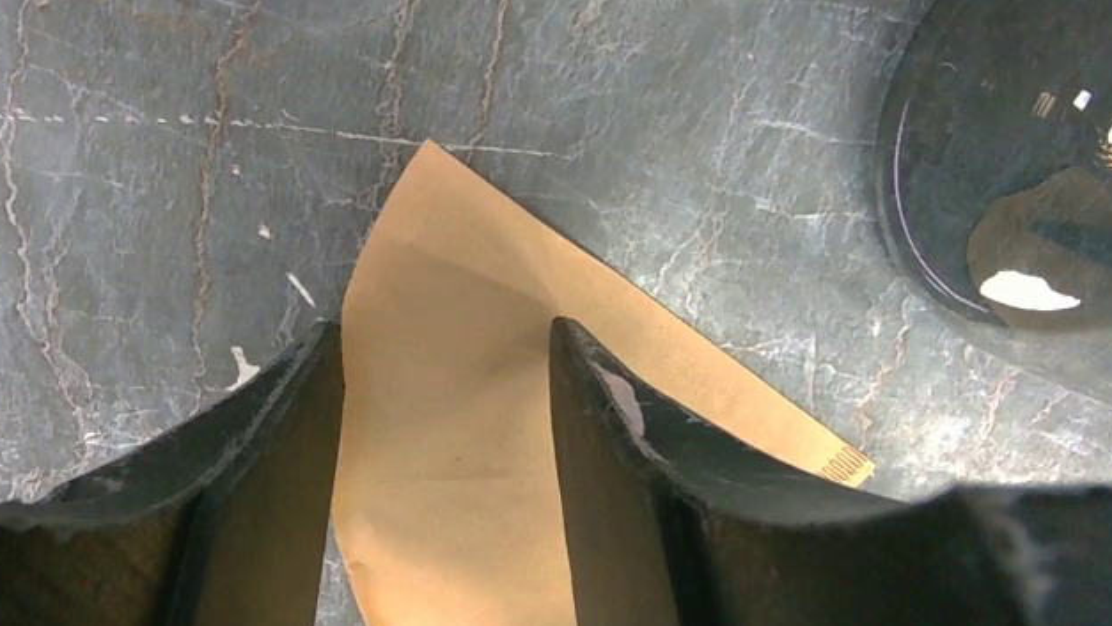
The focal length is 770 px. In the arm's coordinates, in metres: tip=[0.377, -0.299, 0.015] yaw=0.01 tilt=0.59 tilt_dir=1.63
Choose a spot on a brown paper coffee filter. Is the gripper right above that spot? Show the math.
Brown paper coffee filter: pixel (470, 275)
Spot straight below the gripper: (443, 335)
Gap right in the picture ~ 0.006 m
Gap up in the picture ~ 0.013 m
Picture right, in the arm's axes = (cos(yaw), sin(yaw)) = (cos(0.01), sin(0.01)) = (1.000, 0.010)
Picture up, in the arm's axes = (-sin(yaw), cos(yaw)) = (-0.010, 1.000)
Move = gap right * picture right + gap up * picture up = 0.006 * (1.000, 0.010) + 0.013 * (-0.010, 1.000) = (0.006, 0.013) m
Target = tip + move = (0.377, -0.299) + (0.006, 0.013) = (0.383, -0.286) m
Distance to move = sqrt(0.006**2 + 0.013**2) = 0.014 m
Lined up (within 0.02 m)? 0.014 < 0.02, so yes
